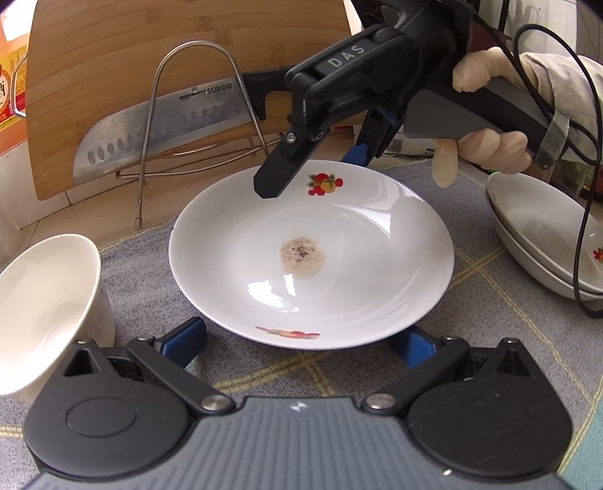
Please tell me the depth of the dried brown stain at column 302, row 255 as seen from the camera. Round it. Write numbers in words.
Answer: nineteen centimetres
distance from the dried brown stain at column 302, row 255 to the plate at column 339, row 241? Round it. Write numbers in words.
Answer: three centimetres
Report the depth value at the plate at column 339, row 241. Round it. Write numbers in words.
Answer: twenty centimetres
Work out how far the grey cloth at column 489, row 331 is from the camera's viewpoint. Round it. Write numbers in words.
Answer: fourteen centimetres
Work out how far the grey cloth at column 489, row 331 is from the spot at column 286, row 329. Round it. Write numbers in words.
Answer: thirteen centimetres
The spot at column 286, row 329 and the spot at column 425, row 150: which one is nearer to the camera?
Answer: the spot at column 286, row 329
